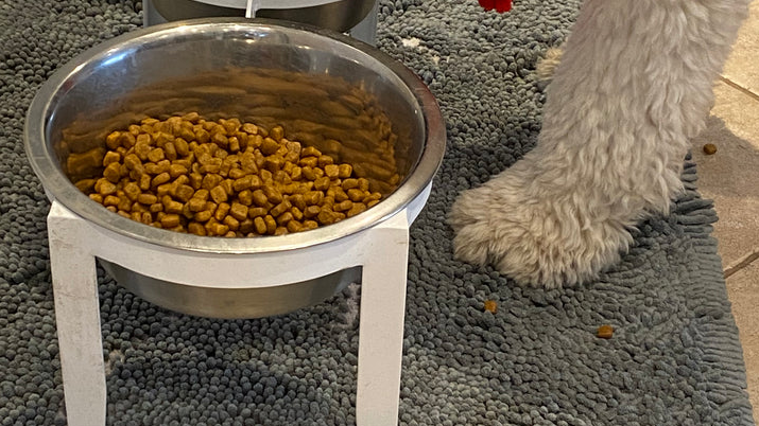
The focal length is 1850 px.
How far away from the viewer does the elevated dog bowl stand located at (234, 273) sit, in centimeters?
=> 92.0
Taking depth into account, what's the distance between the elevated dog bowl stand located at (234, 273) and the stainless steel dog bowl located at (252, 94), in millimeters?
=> 197
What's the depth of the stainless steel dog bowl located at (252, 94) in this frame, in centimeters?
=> 109.7
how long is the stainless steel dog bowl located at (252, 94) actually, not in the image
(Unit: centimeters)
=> 24.1
